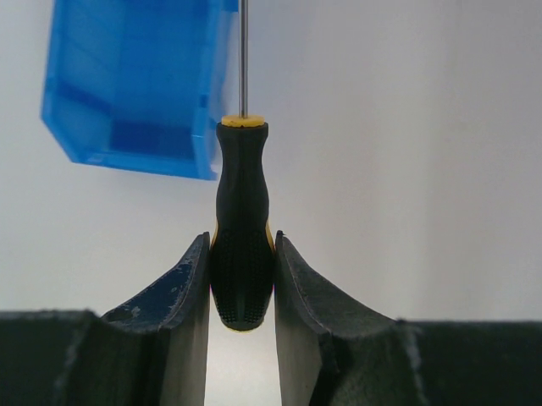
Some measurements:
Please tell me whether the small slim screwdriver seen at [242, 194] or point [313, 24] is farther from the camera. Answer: point [313, 24]
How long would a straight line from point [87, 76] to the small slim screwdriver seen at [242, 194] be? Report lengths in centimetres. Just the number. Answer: 32.0
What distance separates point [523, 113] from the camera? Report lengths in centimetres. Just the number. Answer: 40.8
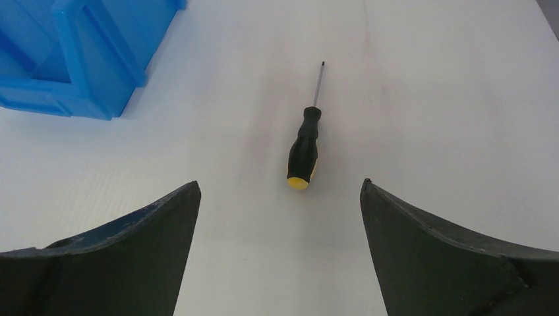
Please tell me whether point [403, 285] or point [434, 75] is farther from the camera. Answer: point [434, 75]
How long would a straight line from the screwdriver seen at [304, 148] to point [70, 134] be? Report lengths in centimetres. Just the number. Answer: 23.8
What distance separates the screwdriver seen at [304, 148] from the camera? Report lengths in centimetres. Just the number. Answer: 24.8
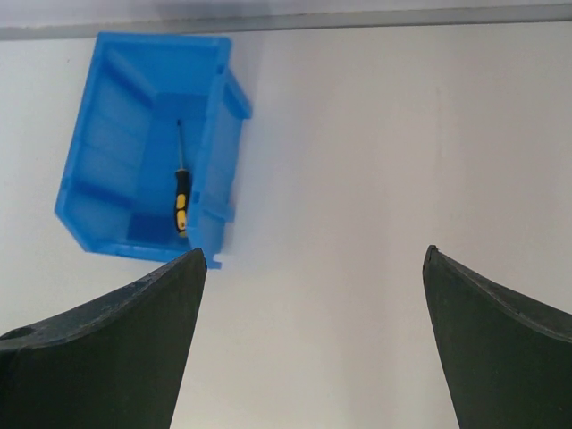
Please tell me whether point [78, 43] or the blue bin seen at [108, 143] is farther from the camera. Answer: point [78, 43]
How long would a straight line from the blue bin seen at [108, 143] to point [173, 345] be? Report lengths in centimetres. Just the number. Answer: 39.5
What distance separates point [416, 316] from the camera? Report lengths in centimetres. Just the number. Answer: 42.2
